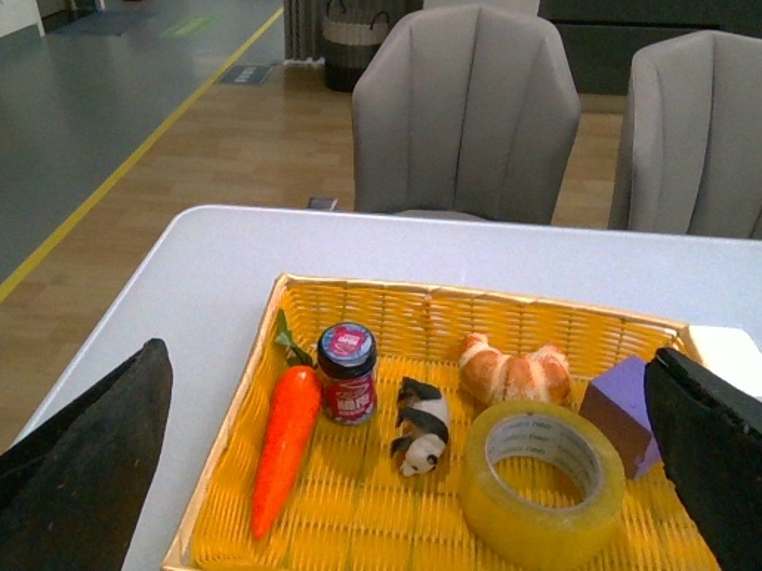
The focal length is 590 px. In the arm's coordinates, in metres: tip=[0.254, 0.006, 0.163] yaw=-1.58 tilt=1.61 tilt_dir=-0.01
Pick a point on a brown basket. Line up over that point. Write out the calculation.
Brown basket: pixel (357, 524)
Where the gripper would land: below the image
Offset right in the image ≈ 0.007 m
Offset up in the image ≈ 0.199 m
Image right, in the arm's axes = (cos(yaw), sin(yaw)) = (cos(-1.58), sin(-1.58)) = (-0.009, -1.000)
Image up, in the arm's axes = (-sin(yaw), cos(yaw)) = (1.000, -0.009)
Move = offset right × image right + offset up × image up = 0.007 × (-0.009, -1.000) + 0.199 × (1.000, -0.009) = (0.199, -0.009) m
Goal = tip + move = (0.254, 0.006) + (0.199, -0.009) = (0.453, -0.003) m
Distance to move = √(0.199² + (-0.009)²) = 0.199 m
Lined up before moving (within 0.02 m)? 0.199 ≥ 0.02, so no
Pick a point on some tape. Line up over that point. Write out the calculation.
Tape: pixel (534, 536)
Where the gripper would land: below the image
Offset right in the image ≈ 0.119 m
Offset up in the image ≈ 0.165 m
Image right, in the arm's axes = (cos(yaw), sin(yaw)) = (cos(-1.58), sin(-1.58)) = (-0.009, -1.000)
Image up, in the arm's axes = (-sin(yaw), cos(yaw)) = (1.000, -0.009)
Move = offset right × image right + offset up × image up = 0.119 × (-0.009, -1.000) + 0.165 × (1.000, -0.009) = (0.164, -0.120) m
Goal = tip + move = (0.254, 0.006) + (0.164, -0.120) = (0.418, -0.114) m
Distance to move = √(0.164² + (-0.120)²) = 0.203 m
Lined up before moving (within 0.02 m)? 0.203 ≥ 0.02, so no
